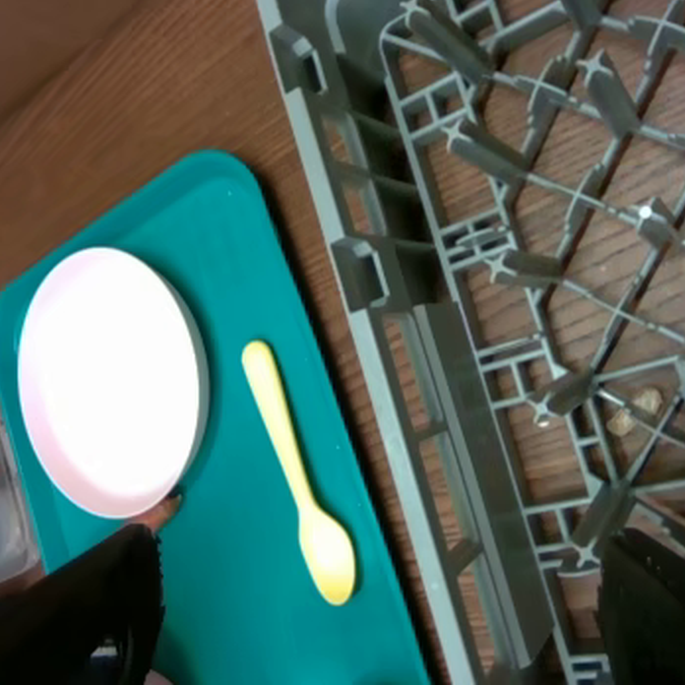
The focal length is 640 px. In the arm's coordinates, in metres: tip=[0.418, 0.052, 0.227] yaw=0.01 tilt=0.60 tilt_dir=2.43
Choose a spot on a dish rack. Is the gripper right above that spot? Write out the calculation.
Dish rack: at (605, 140)
Going straight down, the gripper lands at: (586, 399)
Error right in the picture ~ -0.002 m
Error up in the picture ~ 0.113 m
Picture right, in the arm's axes = (cos(yaw), sin(yaw)) = (cos(0.01), sin(0.01)) = (1.000, 0.010)
Picture up, in the arm's axes = (-sin(yaw), cos(yaw)) = (-0.010, 1.000)
Move = error right * picture right + error up * picture up = -0.002 * (1.000, 0.010) + 0.113 * (-0.010, 1.000) = (-0.003, 0.113) m
New position = tip + move = (0.418, 0.052) + (-0.003, 0.113) = (0.415, 0.165) m
Distance to move = sqrt((-0.003)**2 + 0.113**2) = 0.113 m
Lined up (within 0.02 m)? 0.113 >= 0.02, so no
